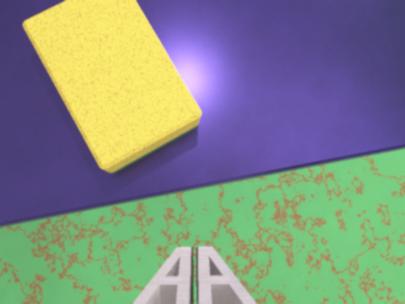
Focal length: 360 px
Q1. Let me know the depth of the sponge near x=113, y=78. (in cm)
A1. Roughly 19.7cm

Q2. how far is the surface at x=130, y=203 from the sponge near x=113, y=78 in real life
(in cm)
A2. Roughly 77.2cm

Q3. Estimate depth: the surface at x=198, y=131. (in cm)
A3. Roughly 22.7cm

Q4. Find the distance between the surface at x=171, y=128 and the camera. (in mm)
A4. Roughly 196mm

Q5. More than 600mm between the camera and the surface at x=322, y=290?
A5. Yep

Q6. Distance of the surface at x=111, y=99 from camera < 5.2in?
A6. Nope

